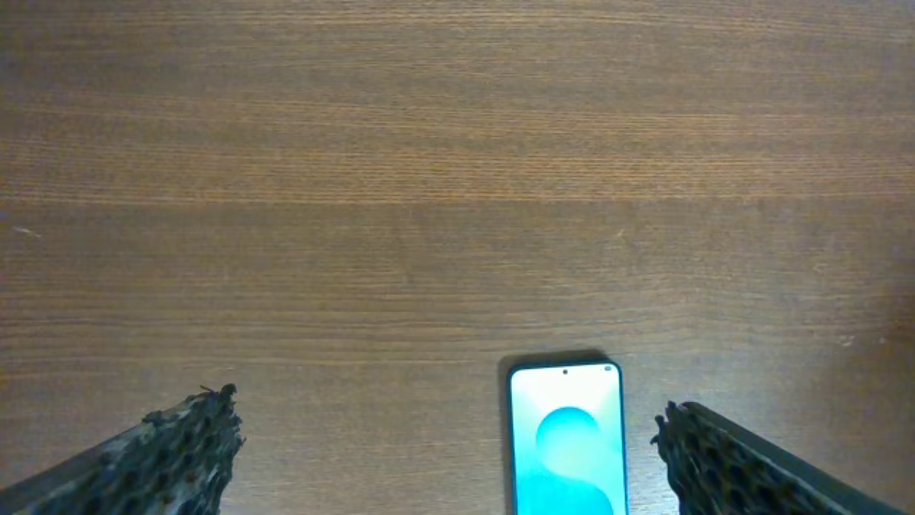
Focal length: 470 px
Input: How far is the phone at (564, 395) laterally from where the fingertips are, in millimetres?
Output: It comes to 69 millimetres to the right.
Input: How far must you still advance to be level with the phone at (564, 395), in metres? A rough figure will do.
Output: Approximately 0.16 metres.
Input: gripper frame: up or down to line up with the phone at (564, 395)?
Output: It's down.
